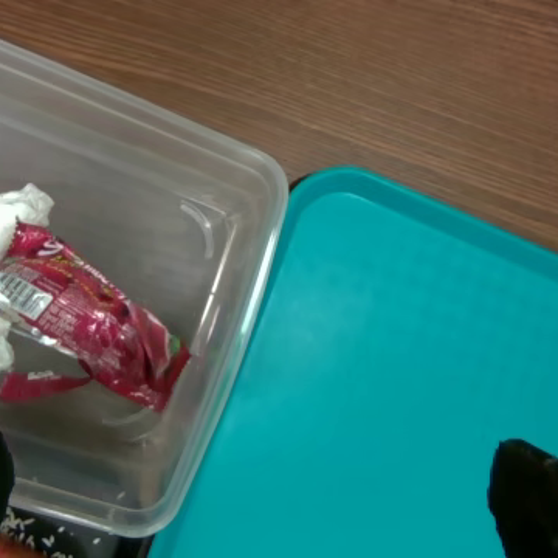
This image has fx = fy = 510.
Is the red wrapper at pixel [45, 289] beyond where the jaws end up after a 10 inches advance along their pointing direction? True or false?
false
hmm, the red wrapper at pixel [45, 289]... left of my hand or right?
Should be left.
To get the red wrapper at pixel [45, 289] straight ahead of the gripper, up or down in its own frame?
The gripper should go down.
